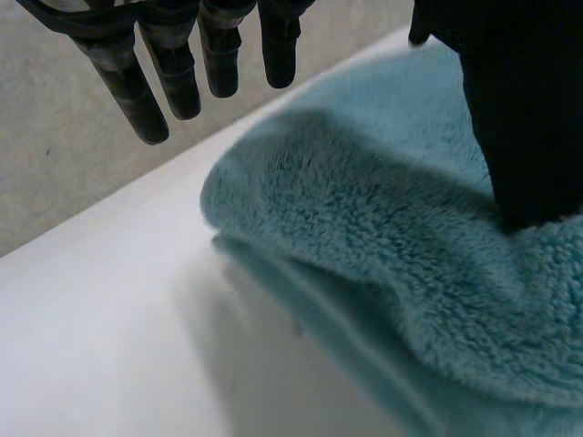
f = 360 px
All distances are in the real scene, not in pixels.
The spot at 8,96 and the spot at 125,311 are 38.0 centimeters apart.
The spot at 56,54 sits 50.7 centimeters from the camera.
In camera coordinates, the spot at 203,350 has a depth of 29.4 centimeters.
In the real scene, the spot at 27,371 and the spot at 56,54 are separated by 43.3 centimeters, point to point.
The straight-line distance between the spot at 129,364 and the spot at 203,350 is 6.6 centimeters.
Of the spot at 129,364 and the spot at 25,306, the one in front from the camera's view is the spot at 129,364.
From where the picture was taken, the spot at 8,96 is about 49.4 centimeters away.
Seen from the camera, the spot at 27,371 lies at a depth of 31.5 centimeters.
